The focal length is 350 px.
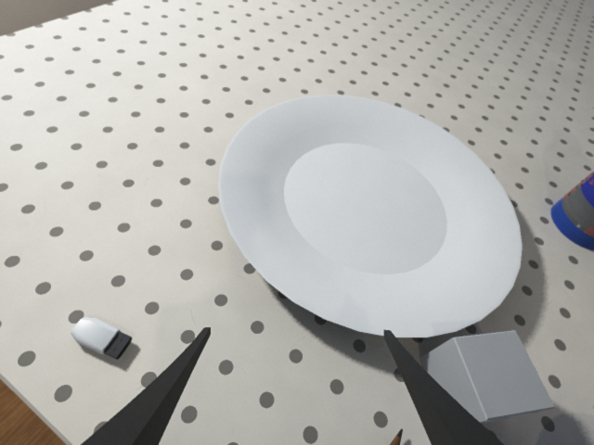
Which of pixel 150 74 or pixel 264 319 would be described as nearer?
pixel 264 319

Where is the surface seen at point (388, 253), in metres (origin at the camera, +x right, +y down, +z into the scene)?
(0.075, 0.025, 0.286)

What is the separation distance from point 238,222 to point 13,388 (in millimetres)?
163

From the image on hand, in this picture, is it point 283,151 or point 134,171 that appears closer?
point 134,171

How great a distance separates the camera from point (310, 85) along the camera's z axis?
41.9cm

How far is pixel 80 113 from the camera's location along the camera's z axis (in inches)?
12.97

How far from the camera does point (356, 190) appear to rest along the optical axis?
32.2 centimetres

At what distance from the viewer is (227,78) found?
15.77 inches

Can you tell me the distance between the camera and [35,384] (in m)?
0.198

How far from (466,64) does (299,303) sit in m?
0.478

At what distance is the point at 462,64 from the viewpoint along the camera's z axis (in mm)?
515

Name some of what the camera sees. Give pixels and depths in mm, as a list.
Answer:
- plate [369,216]: 306 mm
- plug [100,337]: 210 mm
- block [488,375]: 195 mm

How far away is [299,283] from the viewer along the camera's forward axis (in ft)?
0.794

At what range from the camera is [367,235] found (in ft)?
0.961

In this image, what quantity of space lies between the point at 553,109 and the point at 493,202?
27.0 centimetres

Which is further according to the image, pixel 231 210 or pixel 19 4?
pixel 19 4

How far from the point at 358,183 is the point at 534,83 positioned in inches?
15.16

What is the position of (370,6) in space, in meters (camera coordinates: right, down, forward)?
(0.124, -0.362, 0.586)
